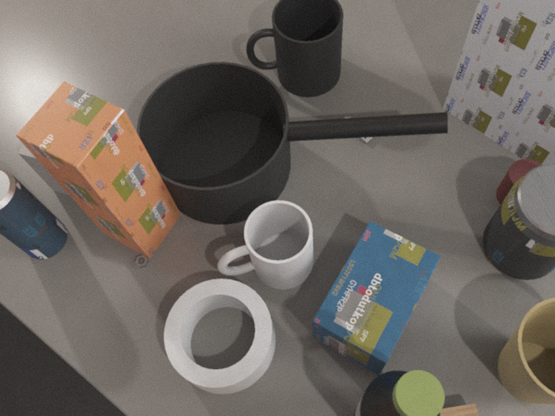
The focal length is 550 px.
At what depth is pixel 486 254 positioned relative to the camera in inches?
24.13

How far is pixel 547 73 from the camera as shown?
1.807 feet

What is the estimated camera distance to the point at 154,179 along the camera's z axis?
1.887 ft

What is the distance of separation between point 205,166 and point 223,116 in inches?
3.00

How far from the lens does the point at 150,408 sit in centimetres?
57.4

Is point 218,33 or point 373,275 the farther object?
point 218,33

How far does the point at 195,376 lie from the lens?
539 mm

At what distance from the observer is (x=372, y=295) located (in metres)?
0.539

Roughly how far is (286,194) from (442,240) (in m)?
0.190

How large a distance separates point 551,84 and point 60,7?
0.693 metres

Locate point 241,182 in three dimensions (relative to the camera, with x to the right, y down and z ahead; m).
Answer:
(-0.038, -0.027, 0.575)

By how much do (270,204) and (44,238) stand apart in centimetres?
26.1

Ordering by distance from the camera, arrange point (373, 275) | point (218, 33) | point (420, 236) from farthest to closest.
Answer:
point (218, 33)
point (420, 236)
point (373, 275)

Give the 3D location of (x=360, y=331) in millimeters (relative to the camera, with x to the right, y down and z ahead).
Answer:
(79, 117, 524)

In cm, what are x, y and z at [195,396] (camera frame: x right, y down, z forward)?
(-8.5, 19.8, 57.6)

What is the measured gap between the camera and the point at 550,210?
0.510 meters

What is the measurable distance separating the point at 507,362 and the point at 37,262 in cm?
52.7

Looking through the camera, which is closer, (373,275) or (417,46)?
(373,275)

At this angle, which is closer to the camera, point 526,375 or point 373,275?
point 526,375

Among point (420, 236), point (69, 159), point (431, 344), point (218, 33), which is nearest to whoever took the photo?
point (69, 159)

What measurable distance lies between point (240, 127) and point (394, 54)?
9.30 inches

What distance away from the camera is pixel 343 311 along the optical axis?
533 millimetres

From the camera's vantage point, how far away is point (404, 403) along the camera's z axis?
34.3cm
